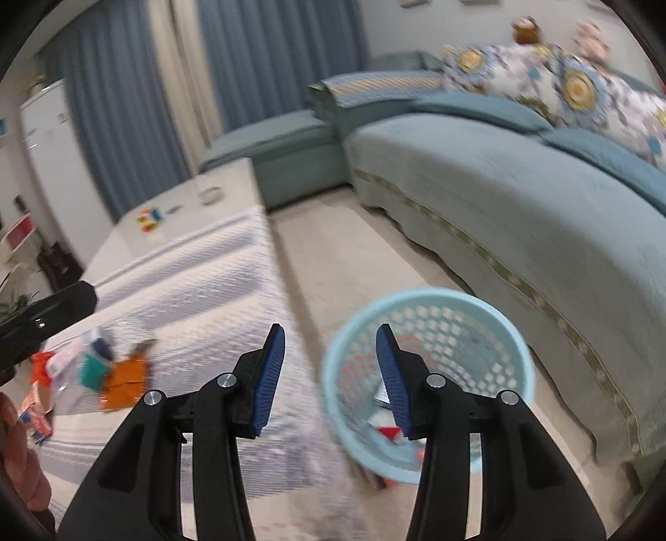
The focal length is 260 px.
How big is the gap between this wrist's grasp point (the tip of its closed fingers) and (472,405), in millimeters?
79

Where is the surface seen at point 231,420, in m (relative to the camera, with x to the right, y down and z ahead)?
(-0.030, 0.044, 0.062)

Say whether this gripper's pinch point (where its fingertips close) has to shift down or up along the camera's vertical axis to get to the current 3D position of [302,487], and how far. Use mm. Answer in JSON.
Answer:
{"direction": "down", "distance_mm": 135}

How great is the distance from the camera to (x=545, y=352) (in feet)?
1.468

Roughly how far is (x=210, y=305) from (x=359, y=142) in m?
0.930

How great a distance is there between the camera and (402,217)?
3.082ft

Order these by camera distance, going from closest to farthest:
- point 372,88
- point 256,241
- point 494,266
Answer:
point 256,241 < point 494,266 < point 372,88

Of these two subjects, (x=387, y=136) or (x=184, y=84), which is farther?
(x=184, y=84)

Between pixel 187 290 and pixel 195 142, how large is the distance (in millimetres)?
2038

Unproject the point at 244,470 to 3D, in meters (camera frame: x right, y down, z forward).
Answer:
(-0.077, 0.173, 0.163)

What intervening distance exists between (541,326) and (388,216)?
0.830 meters

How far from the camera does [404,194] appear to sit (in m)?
0.857

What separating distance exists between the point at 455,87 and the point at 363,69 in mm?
1375

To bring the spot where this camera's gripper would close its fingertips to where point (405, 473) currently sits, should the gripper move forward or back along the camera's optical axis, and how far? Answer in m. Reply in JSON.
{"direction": "forward", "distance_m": 0.059}

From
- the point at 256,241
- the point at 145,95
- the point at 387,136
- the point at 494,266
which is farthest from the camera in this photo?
the point at 145,95

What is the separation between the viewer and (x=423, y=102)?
3.084 feet

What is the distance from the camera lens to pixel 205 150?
1854 mm

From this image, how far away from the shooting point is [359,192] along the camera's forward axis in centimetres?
120.6

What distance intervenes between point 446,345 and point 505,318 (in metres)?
0.133

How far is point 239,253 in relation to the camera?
417mm

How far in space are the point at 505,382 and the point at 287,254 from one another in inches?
37.37

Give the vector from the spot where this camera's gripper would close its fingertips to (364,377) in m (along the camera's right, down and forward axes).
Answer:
(0.052, 0.140, 0.270)

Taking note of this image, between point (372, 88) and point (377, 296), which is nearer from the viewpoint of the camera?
point (377, 296)

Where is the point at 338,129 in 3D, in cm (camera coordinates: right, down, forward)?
(2.7, -70.5, 114.9)

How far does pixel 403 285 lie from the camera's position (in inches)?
32.77

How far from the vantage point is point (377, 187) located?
104.1cm
